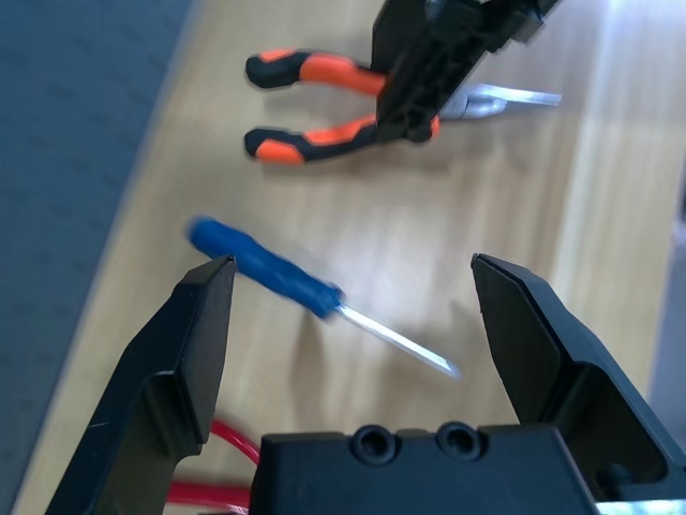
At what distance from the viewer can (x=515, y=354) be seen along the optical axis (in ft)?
0.34

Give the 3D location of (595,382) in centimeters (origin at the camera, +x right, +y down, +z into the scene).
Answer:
(4.8, 2.3, 8.0)

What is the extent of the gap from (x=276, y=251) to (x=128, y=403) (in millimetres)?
183

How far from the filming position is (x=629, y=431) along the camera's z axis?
0.234 ft

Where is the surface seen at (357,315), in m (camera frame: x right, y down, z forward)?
(0.009, 0.031, 0.238)

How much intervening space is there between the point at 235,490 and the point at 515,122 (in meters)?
0.26

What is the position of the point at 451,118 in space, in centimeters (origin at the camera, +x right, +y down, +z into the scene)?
(6.3, -8.2, 24.2)

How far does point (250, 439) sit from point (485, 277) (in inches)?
6.73

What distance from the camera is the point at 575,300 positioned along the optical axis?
0.22 m

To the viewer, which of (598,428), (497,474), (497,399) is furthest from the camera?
(497,399)

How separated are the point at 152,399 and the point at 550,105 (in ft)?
0.83

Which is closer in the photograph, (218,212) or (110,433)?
(110,433)

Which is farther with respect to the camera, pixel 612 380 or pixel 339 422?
pixel 339 422

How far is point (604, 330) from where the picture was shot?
213 millimetres

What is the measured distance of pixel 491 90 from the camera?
0.24 m

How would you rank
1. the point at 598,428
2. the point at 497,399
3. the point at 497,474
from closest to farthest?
the point at 497,474 < the point at 598,428 < the point at 497,399

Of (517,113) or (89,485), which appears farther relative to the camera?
(517,113)

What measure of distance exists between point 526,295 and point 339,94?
197 millimetres

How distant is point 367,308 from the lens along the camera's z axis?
0.782 ft

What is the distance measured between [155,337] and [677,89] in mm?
288

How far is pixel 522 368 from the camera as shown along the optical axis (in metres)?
0.10

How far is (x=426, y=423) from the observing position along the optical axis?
0.22m

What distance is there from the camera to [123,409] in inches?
2.78
